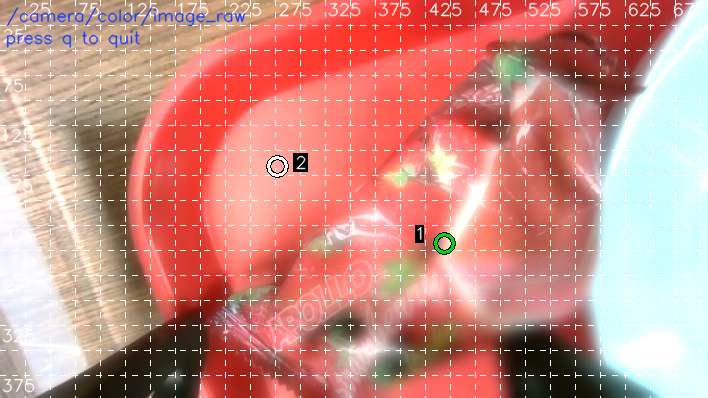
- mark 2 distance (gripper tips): 5.2 cm.
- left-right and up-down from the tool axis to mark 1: 2.0 cm to the right, then 3.0 cm up.
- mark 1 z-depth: 7.8 cm.
